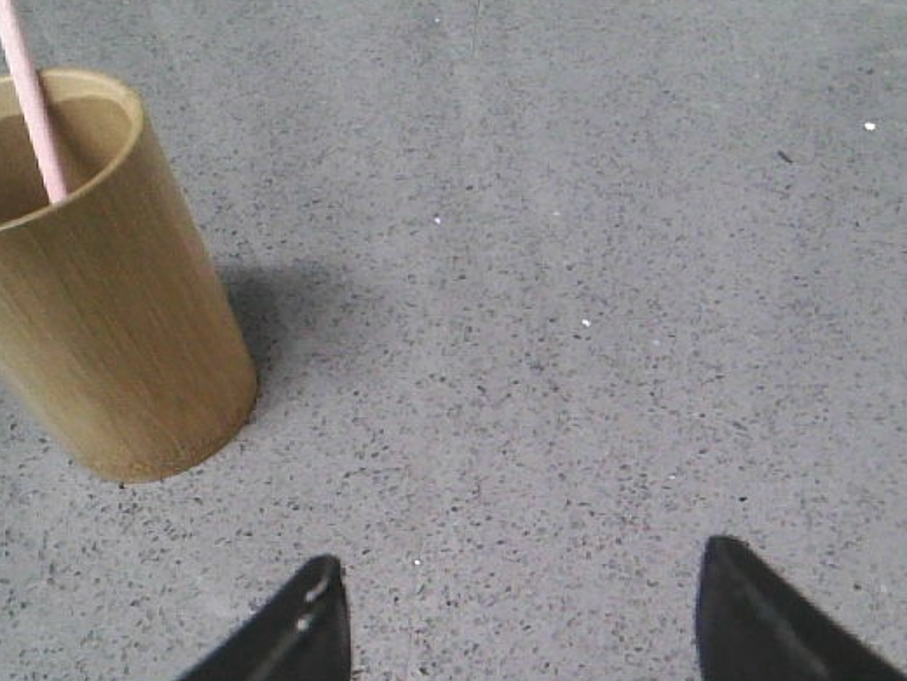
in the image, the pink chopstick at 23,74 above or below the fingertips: above
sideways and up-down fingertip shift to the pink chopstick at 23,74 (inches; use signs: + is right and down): [-6.3, -2.5]
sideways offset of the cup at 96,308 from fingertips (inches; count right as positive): -5.2
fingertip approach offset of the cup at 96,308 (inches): 6.1
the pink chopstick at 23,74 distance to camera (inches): 10.8
